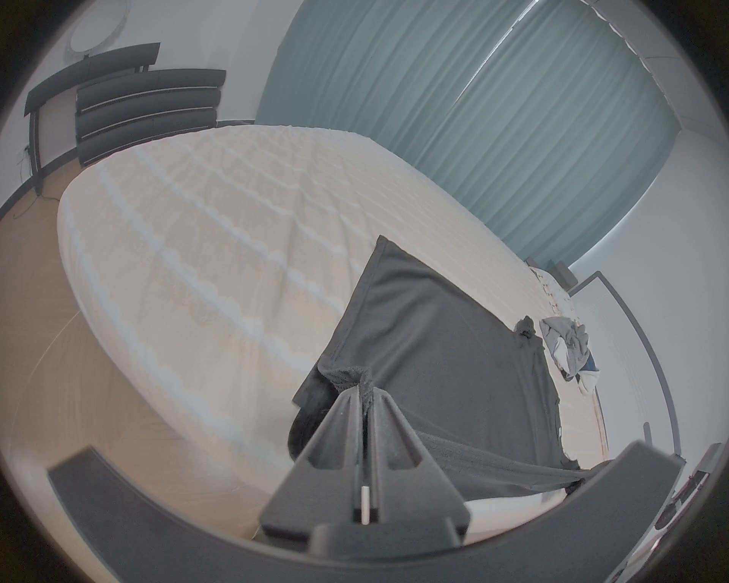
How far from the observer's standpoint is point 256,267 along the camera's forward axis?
0.19 metres

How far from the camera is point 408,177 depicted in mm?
801

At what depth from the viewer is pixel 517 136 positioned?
3.089ft

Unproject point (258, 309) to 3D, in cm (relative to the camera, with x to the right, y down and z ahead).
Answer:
(-9.6, 1.6, 16.7)

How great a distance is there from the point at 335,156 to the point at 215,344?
591mm

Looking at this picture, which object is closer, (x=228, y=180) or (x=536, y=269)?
(x=228, y=180)

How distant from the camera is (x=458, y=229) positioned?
661 mm

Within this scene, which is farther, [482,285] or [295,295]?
[482,285]

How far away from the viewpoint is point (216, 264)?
168mm

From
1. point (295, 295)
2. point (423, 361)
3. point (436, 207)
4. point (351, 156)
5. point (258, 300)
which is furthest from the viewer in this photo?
point (436, 207)

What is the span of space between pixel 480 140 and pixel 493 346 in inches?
60.51

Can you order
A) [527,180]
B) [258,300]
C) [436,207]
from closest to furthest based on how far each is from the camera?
[258,300], [436,207], [527,180]

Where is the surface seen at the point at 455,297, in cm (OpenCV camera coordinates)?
(16.8, 0.9, 34.2)

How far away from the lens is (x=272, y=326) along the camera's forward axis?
0.17m

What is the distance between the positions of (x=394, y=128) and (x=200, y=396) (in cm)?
178.1

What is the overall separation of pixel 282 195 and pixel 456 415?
0.39m

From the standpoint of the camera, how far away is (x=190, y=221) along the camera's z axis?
0.570 ft

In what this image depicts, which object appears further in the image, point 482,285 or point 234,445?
point 482,285

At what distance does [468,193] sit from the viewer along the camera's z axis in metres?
1.34

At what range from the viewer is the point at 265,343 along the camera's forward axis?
154mm

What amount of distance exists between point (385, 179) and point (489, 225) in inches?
50.98

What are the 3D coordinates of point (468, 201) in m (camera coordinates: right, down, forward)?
(0.838, -0.723, 1.376)

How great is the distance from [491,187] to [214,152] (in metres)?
1.69
